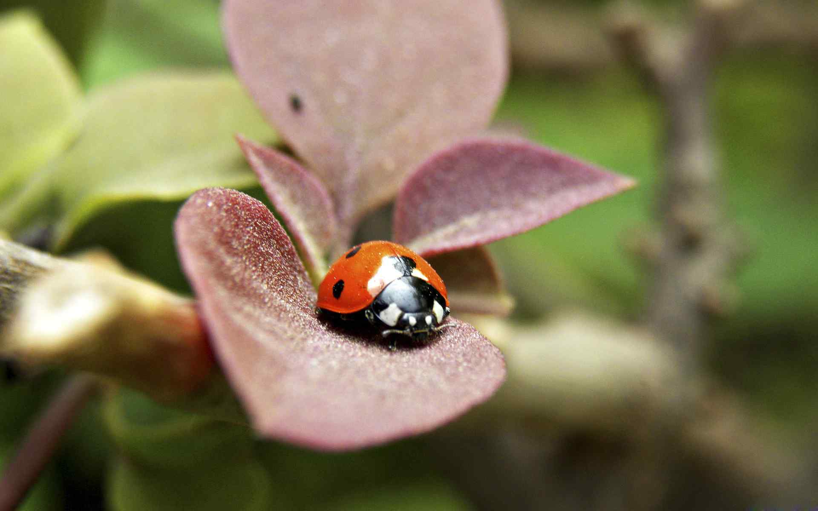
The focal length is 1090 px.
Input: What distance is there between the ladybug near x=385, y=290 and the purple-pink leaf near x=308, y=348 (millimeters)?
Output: Around 10 mm, point to point.
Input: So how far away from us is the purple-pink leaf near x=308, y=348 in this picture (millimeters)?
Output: The camera is 41 mm from the purple-pink leaf near x=308, y=348.
